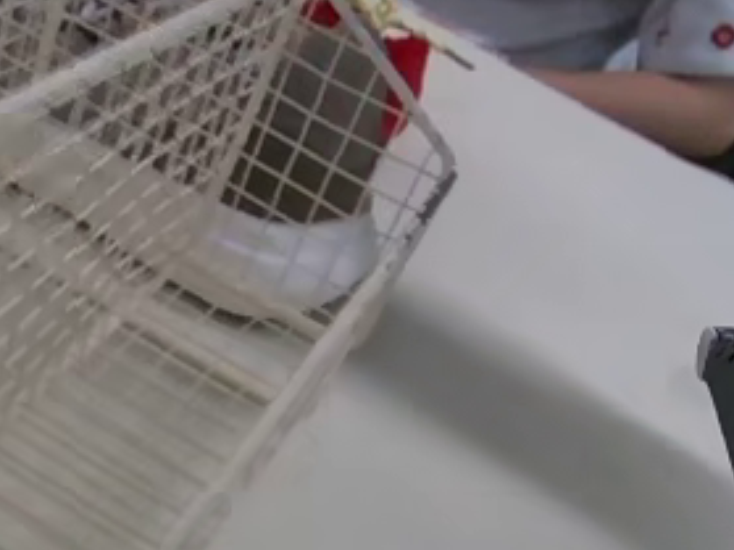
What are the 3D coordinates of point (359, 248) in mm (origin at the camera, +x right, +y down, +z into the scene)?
(-4, -10, 382)

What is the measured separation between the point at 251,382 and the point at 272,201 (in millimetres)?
64

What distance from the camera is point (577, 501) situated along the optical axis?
38.3cm

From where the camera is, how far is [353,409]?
37.5 cm

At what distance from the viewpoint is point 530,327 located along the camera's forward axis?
0.467 m

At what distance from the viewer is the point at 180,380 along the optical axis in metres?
0.348

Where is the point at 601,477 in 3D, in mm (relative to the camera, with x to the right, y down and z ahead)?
(87, 76, 401)

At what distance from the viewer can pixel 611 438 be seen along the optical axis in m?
0.424

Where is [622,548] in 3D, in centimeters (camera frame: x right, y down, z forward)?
(8.8, 9.5, 37.2)

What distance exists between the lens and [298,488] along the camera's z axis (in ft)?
1.085

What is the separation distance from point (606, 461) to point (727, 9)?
2.310ft

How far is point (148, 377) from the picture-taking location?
342mm

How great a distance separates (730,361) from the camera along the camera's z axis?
97 mm

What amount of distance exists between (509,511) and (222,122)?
0.541 ft

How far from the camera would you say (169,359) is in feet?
1.157
